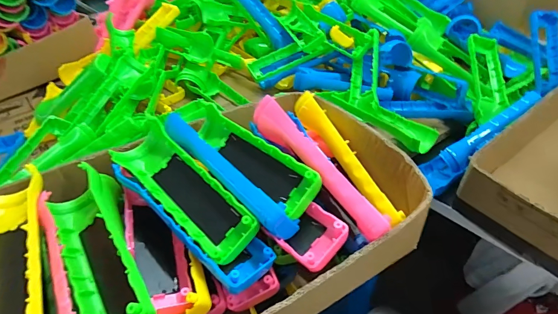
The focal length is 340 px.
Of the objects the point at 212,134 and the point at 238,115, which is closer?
the point at 212,134

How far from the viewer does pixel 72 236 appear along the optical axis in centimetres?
26.4

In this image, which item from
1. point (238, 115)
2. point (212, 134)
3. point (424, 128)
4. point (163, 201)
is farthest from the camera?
point (424, 128)

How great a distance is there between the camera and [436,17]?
604 millimetres

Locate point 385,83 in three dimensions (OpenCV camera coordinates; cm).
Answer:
(18.5, -12.7, 58.8)

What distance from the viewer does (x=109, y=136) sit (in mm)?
383

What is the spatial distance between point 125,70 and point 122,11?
0.907ft

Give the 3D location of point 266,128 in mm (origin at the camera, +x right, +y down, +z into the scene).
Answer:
(-11, -25, 308)

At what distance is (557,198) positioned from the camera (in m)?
0.408

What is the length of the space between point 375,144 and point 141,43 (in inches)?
18.27

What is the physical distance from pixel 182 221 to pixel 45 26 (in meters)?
0.642

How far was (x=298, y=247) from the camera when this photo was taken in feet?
0.861

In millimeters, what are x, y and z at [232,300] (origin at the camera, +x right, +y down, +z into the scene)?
(-35, 107, 254)

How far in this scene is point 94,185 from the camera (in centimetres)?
27.1

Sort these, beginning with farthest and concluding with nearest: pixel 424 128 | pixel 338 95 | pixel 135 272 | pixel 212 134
pixel 338 95 > pixel 424 128 > pixel 212 134 > pixel 135 272

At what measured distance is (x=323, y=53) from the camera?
1.885ft

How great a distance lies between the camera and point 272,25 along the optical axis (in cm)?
62.6

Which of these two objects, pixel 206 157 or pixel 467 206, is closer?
pixel 206 157

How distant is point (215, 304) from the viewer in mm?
250

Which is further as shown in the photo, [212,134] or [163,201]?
[212,134]

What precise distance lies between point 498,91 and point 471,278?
405mm

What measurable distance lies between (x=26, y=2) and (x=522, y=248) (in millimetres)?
860
